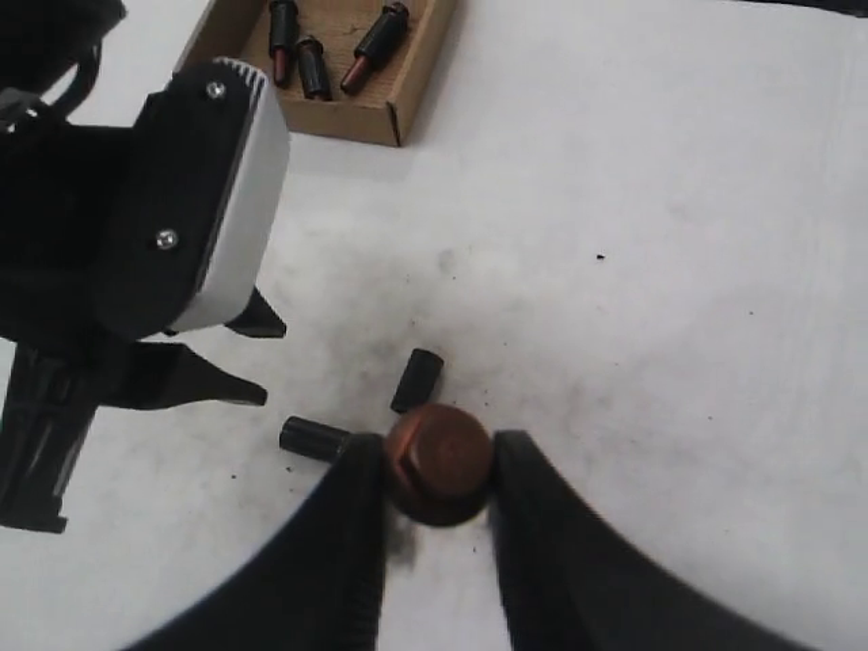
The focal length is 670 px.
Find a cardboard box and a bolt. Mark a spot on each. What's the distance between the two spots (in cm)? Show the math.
Cardboard box: at (346, 114), depth ≈ 40.7 cm
Bolt: at (437, 465), depth ≈ 10.5 cm
Gap across the image ≈ 14.8 cm
Depth gap = 40.7 - 10.5 = 30.2 cm
Total distance = √(gap across the image² + depth gap²) = √(14.8² + 30.2²) = 33.6 cm
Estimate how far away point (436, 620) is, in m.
0.306
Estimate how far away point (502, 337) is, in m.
0.360
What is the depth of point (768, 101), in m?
0.399
